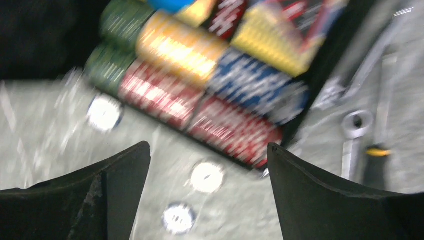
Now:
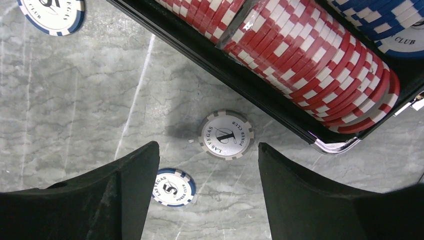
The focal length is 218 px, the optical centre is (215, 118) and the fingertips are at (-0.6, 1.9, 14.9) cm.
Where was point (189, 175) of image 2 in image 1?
[189, 206]
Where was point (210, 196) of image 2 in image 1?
[206, 220]
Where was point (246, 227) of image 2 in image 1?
out of view
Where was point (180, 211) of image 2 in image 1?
[186, 235]
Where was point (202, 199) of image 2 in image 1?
[201, 224]
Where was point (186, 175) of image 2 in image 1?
[187, 206]
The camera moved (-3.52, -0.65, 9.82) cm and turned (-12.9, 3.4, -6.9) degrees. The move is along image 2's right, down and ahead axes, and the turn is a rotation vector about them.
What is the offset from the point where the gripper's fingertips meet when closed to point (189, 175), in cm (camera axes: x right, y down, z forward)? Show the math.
Same point in image 1: (189, 206)
Lens distortion: small
With the camera's turn undone = (189, 206) rotated by (12.9, -3.4, 6.9) degrees = (171, 149)
Shift in y = 149 - 175 = -26 px
Pixels from centre = 149 - 118 = 31 px
Depth = (focal length × move down - pixels from centre × move ahead) / shift = (218 × (-0.65) - 31 × 9.82) / (-26) = (-141.7 - 304.42) / (-26) = -446.12 / (-26) = 17.2 cm
Right of the camera = (x - centre x) × depth / focal length = (189 - 215) × 17.2 / 218 = -2.1 cm
Down from the camera = (y - centre y) × depth / focal length = (175 - 118) × 17.2 / 218 = 4.5 cm
From the fingertips = (right, down, depth) - fingertips = (-2.1, 4.5, 17.2) - (-0.6, 1.9, 14.9) = (-1.5, 2.6, 2.3) cm
Would closing now pinch that exact spot? no
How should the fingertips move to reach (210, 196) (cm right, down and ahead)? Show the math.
Same point in image 1: (206, 220)
Lens distortion: small
With the camera's turn undone = (206, 220) rotated by (12.9, -3.4, 6.9) degrees = (186, 163)
Shift in y = 163 - 196 = -33 px
Pixels from centre = 163 - 118 = 45 px
Depth = (focal length × move down - pixels from centre × move ahead) / shift = (218 × (-0.65) - 45 × 9.82) / (-33) = (-141.7 - 441.9) / (-33) = -583.6 / (-33) = 17.7 cm
Right of the camera = (x - centre x) × depth / focal length = (210 - 215) × 17.7 / 218 = -0.4 cm
Down from the camera = (y - centre y) × depth / focal length = (196 - 118) × 17.7 / 218 = 6.3 cm
From the fingertips = (right, down, depth) - fingertips = (-0.4, 6.3, 17.7) - (-0.6, 1.9, 14.9) = (0.2, 4.4, 2.8) cm
Would closing now pinch that exact spot? no
